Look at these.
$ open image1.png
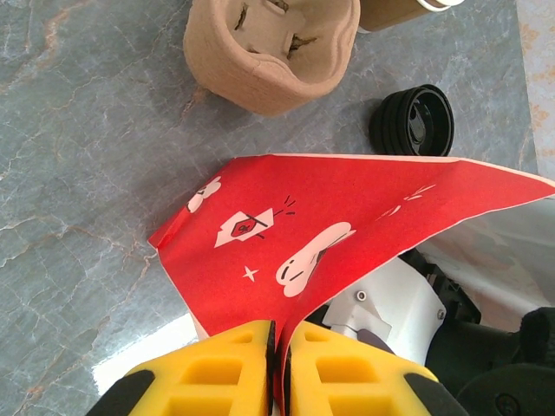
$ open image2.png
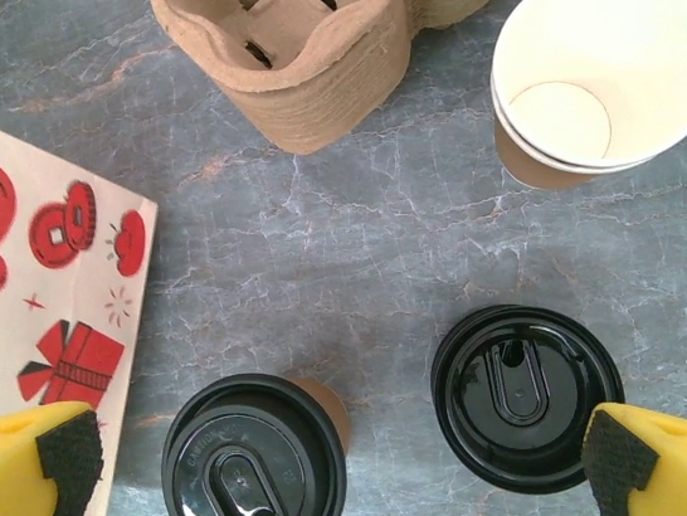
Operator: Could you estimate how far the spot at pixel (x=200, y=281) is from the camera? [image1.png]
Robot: I'd estimate 159 millimeters.
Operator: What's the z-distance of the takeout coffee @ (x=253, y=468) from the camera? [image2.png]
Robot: 218 millimeters.
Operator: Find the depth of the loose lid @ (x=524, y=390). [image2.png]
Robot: I'd say 258 millimeters.
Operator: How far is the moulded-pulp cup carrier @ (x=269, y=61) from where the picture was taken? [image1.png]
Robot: Its depth is about 216 millimeters.
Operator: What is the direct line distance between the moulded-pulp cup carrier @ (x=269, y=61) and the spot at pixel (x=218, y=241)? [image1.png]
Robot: Just about 120 millimeters.
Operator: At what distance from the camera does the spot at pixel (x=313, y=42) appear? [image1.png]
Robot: Somewhere near 252 millimeters.
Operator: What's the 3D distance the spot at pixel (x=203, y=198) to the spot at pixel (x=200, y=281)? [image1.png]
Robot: Approximately 100 millimeters.
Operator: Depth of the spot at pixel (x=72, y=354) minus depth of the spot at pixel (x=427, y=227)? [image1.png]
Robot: 184 millimeters behind.
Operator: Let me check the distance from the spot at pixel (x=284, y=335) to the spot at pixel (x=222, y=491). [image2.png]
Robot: I'd say 119 millimeters.
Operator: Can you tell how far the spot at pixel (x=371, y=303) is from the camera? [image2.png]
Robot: Somewhere near 318 millimeters.
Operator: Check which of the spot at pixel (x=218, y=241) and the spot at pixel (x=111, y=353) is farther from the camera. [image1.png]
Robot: My answer is the spot at pixel (x=111, y=353).
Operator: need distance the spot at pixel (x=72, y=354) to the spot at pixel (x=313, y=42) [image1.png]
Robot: Roughly 304 millimeters in a straight line.
